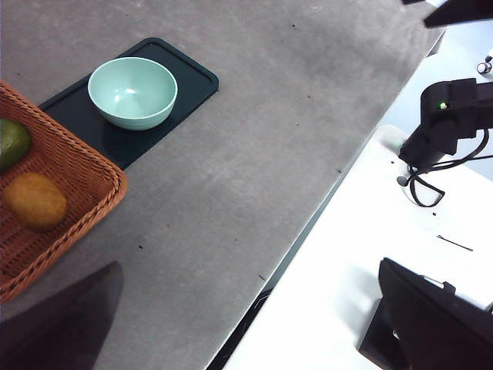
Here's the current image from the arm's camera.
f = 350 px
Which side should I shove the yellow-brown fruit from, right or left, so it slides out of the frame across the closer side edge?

right

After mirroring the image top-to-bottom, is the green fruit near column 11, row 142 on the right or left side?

left

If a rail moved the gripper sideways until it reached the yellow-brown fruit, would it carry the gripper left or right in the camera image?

left

